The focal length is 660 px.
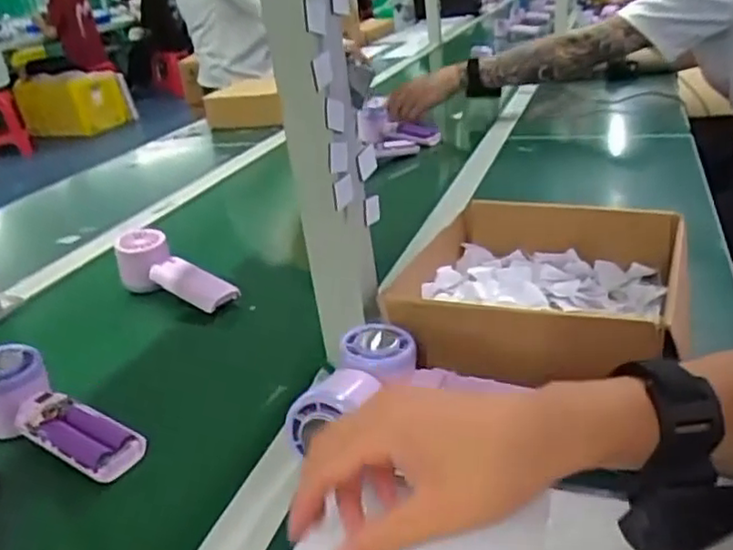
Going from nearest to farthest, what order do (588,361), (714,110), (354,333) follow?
1. (588,361)
2. (354,333)
3. (714,110)

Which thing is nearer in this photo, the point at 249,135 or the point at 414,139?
the point at 414,139

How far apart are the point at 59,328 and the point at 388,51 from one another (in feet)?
5.686

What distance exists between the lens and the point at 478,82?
123.4 centimetres

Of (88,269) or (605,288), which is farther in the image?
(88,269)

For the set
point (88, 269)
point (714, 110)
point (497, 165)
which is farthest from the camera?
point (714, 110)

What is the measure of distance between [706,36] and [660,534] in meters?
1.159

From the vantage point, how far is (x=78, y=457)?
476 millimetres

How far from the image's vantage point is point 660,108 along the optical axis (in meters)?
1.204

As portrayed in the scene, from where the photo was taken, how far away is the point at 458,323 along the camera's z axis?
47.7 cm

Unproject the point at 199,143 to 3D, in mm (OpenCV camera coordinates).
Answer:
(-339, -269, 1367)

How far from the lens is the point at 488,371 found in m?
0.474

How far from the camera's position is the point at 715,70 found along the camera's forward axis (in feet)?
4.064

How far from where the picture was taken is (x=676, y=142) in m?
1.032

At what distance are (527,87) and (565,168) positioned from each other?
1.065ft

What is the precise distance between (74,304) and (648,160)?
863mm

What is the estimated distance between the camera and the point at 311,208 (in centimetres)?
50.6

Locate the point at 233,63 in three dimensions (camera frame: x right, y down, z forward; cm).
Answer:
(-35.1, -56.1, 176.5)

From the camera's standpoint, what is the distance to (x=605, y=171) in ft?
3.403

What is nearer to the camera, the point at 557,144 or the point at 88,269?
the point at 88,269

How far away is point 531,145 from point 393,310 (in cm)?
67.0

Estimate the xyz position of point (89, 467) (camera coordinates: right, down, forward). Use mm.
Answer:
(-191, 133, 466)

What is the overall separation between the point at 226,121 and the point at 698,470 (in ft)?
4.190
